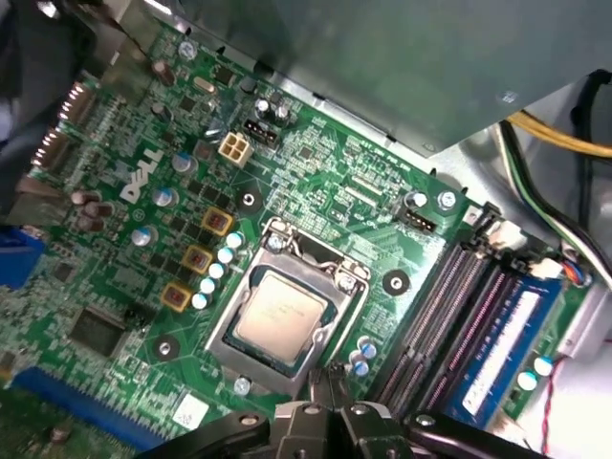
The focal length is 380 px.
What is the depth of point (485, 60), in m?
0.095
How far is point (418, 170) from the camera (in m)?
0.170
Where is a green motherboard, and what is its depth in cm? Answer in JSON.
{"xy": [316, 177], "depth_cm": 16.9}
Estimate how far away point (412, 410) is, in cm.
16.6
